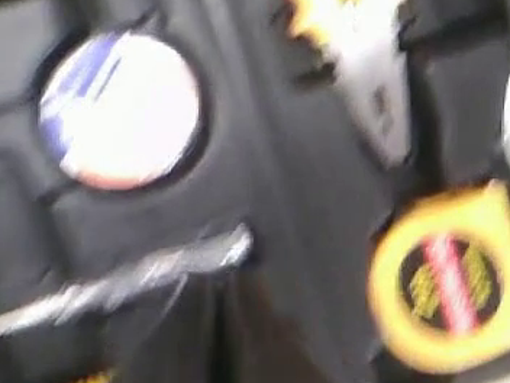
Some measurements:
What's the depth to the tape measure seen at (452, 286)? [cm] Approx. 26.3 centimetres
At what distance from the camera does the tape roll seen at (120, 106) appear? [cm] Approx. 24.7 centimetres
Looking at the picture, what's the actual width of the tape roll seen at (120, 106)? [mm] Approx. 55 millimetres
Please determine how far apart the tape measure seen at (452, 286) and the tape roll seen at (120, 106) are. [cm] Approx. 13.7 centimetres
